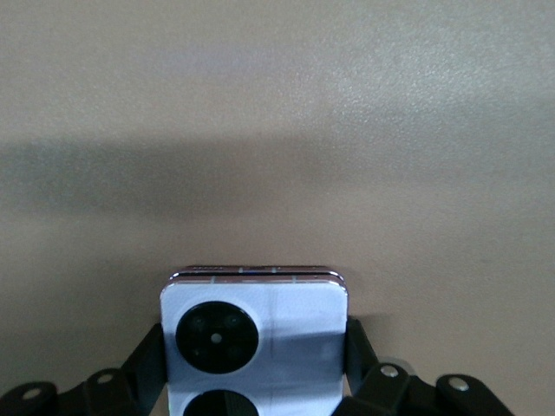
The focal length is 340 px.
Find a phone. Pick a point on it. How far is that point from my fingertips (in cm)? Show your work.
Where the fingertips would meet: at (257, 331), depth ≈ 16.4 cm
Phone: at (255, 334), depth ≈ 13.1 cm
Forward = object depth - fingertip depth = 13.1 - 16.4 = -3.3 cm
Right of the fingertips ≈ 0.1 cm
Down from the fingertips ≈ -1.1 cm
Total distance = √(forward² + right² + down²) = √((-3.3)² + 0.1² + (-1.1)²) = 3.5 cm
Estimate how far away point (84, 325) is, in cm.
14.8
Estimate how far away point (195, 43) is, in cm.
12.3
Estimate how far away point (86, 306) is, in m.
0.15
